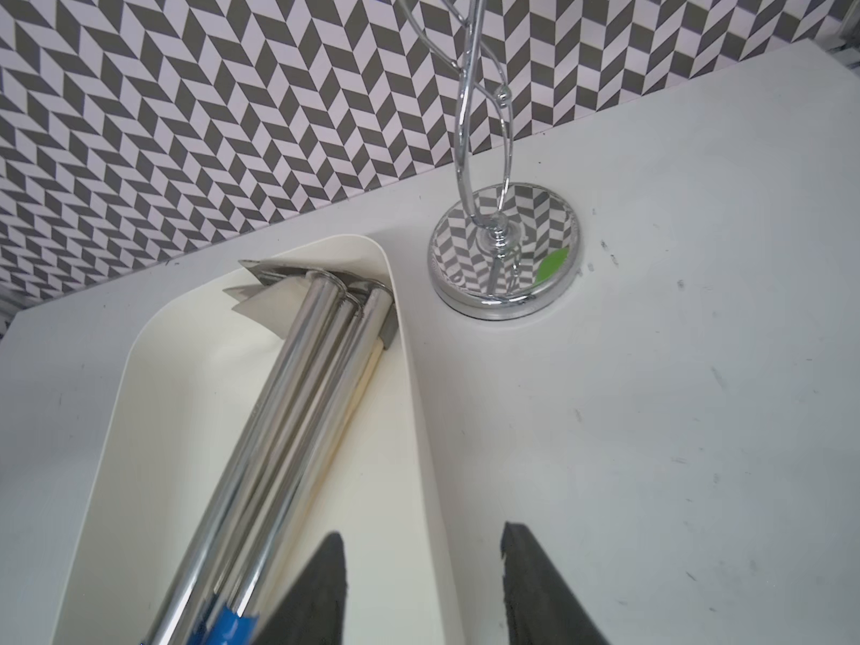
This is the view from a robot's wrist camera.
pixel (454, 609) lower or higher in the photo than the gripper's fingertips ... lower
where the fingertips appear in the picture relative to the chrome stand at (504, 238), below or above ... below
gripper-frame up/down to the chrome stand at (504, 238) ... 0.9cm up
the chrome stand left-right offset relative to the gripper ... 10.0cm right
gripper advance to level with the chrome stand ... 28.0cm
